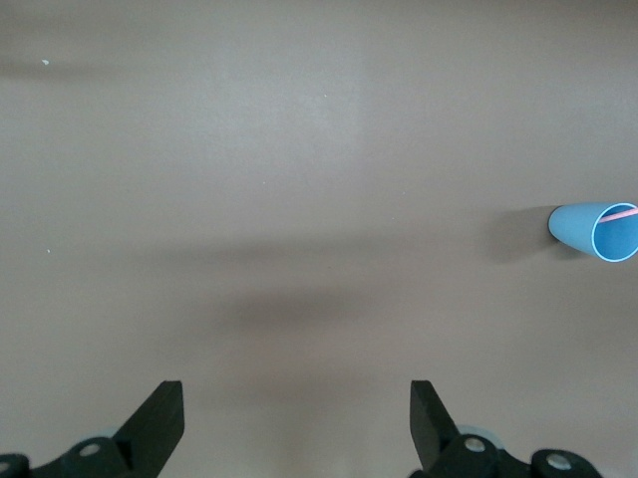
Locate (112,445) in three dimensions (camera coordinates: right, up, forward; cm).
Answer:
(-5.9, -5.6, 10.7)

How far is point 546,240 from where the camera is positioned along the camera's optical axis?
1.988ft

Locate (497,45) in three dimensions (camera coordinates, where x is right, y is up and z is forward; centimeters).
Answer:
(24.8, 28.0, 54.0)

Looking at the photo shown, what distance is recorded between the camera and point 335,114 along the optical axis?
0.54 m

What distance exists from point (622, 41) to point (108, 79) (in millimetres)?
720

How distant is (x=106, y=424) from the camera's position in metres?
0.59

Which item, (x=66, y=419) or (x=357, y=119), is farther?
(x=66, y=419)

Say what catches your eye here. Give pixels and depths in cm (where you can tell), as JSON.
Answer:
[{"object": "cup", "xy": [596, 229]}, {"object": "chopstick", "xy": [622, 214], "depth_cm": 51.9}]

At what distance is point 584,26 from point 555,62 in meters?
0.06

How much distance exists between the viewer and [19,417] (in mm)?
576

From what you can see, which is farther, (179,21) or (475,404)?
(475,404)

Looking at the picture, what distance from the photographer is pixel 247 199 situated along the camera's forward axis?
1.796 feet

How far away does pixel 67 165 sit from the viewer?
20.26 inches

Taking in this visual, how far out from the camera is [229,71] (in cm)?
51.2

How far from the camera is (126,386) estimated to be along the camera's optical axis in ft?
1.92

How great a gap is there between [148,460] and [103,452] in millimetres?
23

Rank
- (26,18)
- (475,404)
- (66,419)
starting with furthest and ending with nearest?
1. (475,404)
2. (66,419)
3. (26,18)

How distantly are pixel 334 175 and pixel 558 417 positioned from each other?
581 mm
